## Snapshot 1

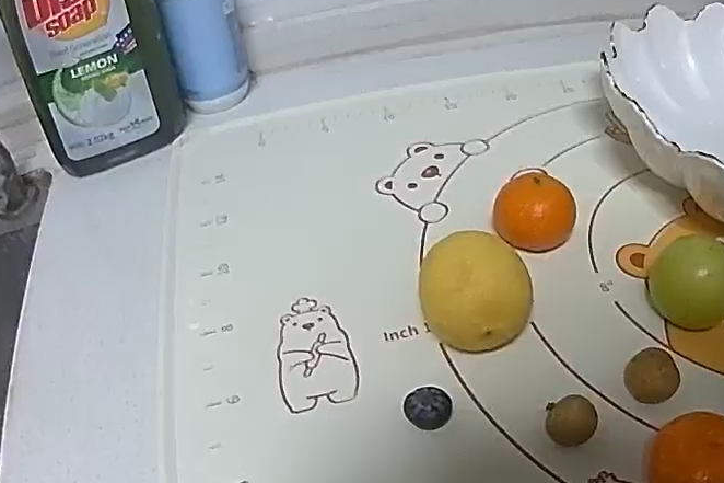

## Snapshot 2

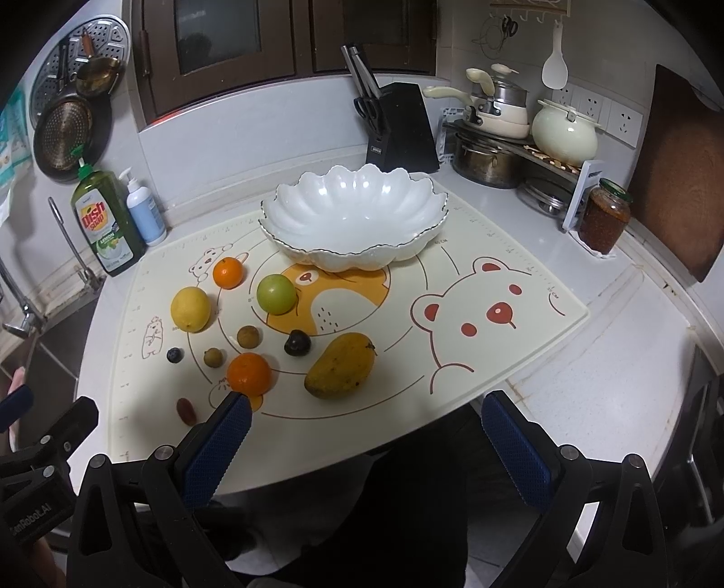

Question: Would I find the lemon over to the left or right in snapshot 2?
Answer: Left

